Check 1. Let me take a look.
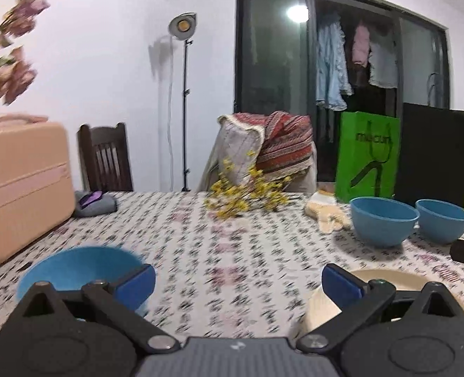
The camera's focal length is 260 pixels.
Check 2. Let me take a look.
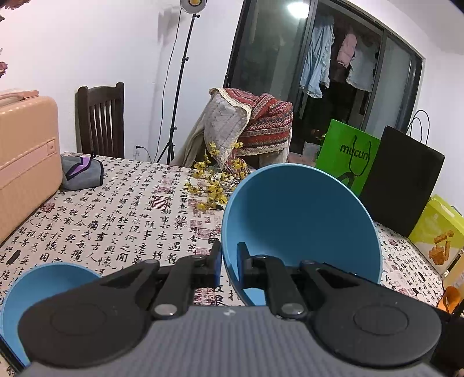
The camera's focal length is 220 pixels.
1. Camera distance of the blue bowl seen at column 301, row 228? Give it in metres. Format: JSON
{"value_m": 0.21}
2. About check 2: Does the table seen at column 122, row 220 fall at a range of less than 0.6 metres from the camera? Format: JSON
{"value": true}
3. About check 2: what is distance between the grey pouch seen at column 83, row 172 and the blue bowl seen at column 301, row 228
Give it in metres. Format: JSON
{"value_m": 0.56}
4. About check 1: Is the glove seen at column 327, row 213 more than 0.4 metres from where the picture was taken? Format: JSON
{"value": true}
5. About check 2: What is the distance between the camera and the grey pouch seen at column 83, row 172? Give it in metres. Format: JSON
{"value_m": 0.49}
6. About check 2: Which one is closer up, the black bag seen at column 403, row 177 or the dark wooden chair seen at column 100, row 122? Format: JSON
{"value": "black bag"}
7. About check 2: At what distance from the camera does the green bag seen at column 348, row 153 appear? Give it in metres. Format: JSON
{"value_m": 0.58}
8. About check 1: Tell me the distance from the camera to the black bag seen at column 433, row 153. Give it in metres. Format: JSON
{"value_m": 0.61}
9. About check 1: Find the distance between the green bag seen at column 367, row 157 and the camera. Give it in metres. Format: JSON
{"value_m": 0.68}
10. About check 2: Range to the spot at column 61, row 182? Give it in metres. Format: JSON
{"value_m": 0.42}
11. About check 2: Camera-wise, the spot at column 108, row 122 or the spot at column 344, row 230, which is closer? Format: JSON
{"value": "spot at column 344, row 230"}
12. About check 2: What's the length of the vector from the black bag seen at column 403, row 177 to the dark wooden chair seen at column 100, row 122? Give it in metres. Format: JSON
{"value_m": 1.23}
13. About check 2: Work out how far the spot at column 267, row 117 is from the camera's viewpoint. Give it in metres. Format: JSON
{"value_m": 1.09}
